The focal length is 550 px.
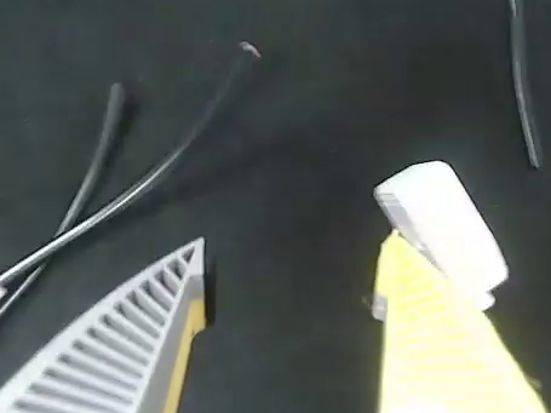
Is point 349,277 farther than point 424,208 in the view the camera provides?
Yes

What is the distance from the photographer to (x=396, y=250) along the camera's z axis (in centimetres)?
12.4

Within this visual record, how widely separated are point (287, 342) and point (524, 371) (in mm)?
93

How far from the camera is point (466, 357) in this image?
0.091 meters

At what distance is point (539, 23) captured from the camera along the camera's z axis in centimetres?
25.2

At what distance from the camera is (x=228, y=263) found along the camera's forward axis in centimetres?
21.7

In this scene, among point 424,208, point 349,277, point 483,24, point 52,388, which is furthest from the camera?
point 483,24

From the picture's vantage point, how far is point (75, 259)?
0.210 meters

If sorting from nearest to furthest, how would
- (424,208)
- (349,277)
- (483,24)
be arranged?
(424,208), (349,277), (483,24)

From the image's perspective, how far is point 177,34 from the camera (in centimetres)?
22.9

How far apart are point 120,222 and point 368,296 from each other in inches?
4.01

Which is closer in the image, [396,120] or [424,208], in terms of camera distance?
[424,208]

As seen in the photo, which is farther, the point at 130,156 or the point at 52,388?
the point at 130,156

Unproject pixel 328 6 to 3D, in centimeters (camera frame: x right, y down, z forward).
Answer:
(2.4, -8.8, 24.1)

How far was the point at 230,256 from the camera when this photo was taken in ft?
0.714

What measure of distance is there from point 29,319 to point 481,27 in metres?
0.225

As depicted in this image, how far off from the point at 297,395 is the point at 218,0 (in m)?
0.165

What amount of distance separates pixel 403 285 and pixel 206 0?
0.170 m

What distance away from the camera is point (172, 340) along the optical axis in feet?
0.330

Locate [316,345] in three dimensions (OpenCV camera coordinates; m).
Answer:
(0.016, 0.053, 0.217)

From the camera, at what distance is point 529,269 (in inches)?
9.15

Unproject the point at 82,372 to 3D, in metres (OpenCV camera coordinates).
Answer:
(-0.031, 0.026, 0.088)

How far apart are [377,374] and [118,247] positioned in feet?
0.363
